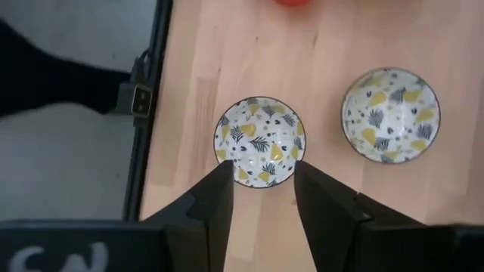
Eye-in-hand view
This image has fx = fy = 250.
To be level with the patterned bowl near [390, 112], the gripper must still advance 249mm.
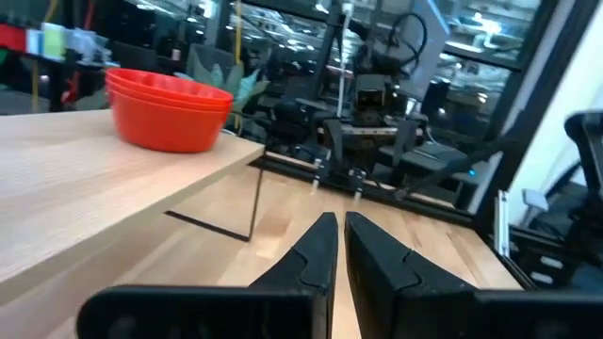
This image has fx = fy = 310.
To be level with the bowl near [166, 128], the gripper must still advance 184mm.
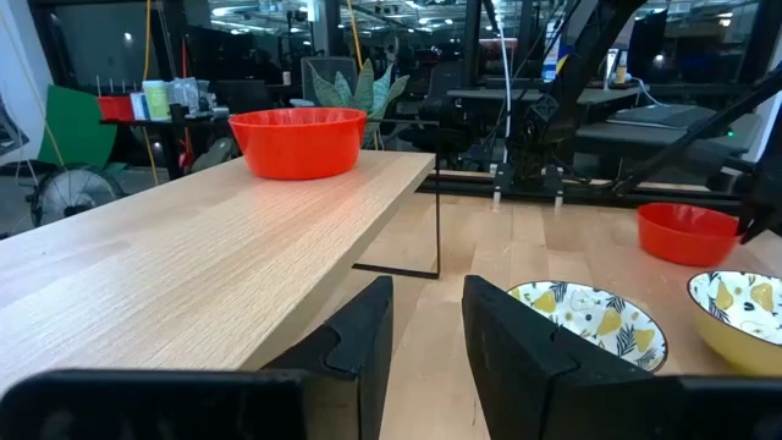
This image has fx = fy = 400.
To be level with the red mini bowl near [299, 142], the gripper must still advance 223mm.
